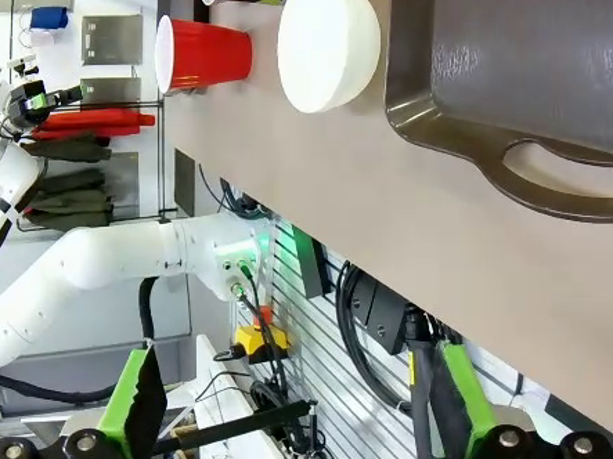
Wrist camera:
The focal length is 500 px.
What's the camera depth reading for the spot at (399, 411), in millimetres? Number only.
645
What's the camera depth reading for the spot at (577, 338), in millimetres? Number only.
248
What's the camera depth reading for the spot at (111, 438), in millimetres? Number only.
98
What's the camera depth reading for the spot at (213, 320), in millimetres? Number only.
4200
